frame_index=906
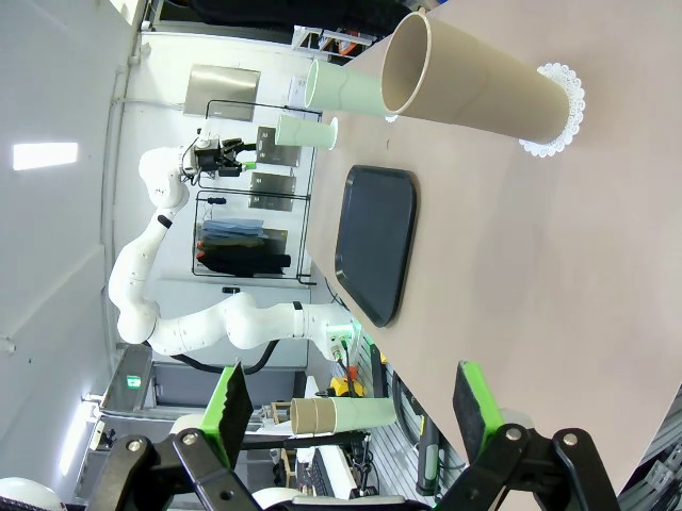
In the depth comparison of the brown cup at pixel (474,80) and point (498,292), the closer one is the brown cup at pixel (474,80).
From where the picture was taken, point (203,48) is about 3.993 meters away.
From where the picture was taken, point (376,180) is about 0.710 meters away.
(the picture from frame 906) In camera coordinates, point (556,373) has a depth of 0.300 meters.
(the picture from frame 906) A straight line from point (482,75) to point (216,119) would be 4.592 meters long.
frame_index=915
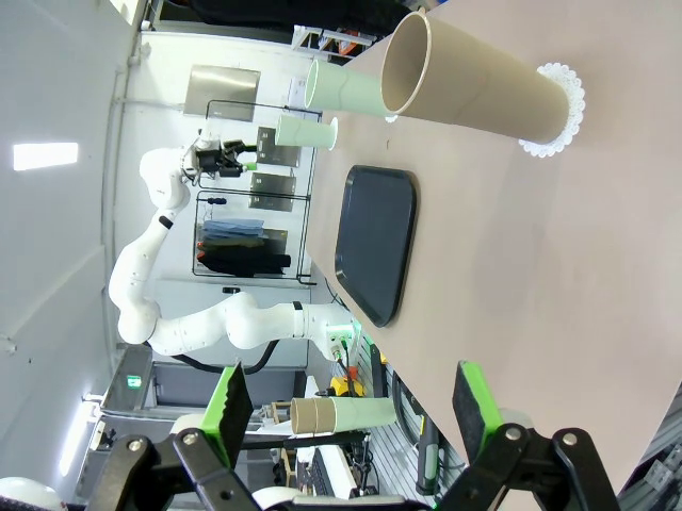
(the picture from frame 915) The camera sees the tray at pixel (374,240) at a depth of 0.714 meters.
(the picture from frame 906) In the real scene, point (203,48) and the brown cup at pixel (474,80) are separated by 4.867 meters, point to point.
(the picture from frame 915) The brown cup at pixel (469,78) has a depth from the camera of 0.244 meters.
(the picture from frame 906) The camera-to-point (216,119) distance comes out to 4.233 meters.
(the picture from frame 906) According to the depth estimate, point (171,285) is 4.506 meters from the camera.
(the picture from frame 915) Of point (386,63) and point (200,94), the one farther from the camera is point (200,94).
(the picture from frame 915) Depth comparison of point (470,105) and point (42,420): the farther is point (42,420).
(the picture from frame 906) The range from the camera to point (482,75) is 0.246 meters.
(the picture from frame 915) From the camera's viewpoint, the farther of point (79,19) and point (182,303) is point (182,303).
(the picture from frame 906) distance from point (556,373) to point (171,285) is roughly 4.799 meters
